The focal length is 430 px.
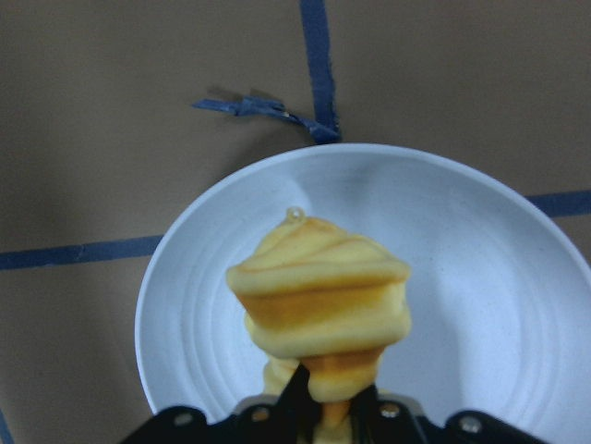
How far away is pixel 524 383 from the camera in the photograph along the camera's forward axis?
19.3 cm

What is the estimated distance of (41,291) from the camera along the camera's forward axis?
0.24m

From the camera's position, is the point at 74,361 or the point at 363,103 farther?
the point at 74,361

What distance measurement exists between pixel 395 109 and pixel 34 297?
8.63 inches

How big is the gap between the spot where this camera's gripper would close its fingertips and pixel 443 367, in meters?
0.07

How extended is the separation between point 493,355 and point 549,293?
0.124ft

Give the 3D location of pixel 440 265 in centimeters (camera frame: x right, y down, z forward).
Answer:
(6.0, 2.0, 18.5)

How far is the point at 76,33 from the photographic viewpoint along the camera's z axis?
191mm

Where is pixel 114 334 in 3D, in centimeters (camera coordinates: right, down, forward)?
(-10.3, 6.4, 23.6)

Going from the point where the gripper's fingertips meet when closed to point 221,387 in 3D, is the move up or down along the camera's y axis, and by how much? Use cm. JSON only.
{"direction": "down", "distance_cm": 2.9}

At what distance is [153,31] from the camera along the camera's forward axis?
18.4 centimetres

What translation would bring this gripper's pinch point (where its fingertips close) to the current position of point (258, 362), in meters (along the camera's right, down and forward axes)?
(-0.033, 0.013, 0.059)

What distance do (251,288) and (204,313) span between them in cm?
10.5

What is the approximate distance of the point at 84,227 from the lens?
220mm

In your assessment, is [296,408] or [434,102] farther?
[434,102]

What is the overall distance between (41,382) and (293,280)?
0.752ft

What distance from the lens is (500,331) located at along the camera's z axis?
0.19m

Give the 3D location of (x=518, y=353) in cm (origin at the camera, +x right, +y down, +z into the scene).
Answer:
(9.7, 6.0, 19.1)

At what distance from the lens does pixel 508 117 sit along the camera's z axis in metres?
0.17

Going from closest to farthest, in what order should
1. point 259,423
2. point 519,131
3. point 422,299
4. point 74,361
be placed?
point 259,423 → point 519,131 → point 422,299 → point 74,361

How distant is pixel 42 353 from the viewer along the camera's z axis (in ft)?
0.83

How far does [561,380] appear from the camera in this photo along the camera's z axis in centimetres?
18.7

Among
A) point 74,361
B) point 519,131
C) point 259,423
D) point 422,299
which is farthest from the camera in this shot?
point 74,361

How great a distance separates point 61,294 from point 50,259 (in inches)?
0.83

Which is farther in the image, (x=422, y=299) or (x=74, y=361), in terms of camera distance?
(x=74, y=361)

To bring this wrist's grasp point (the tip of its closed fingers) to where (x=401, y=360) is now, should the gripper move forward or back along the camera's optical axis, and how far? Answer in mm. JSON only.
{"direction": "forward", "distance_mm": 44}

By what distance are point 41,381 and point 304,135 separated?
0.22 m
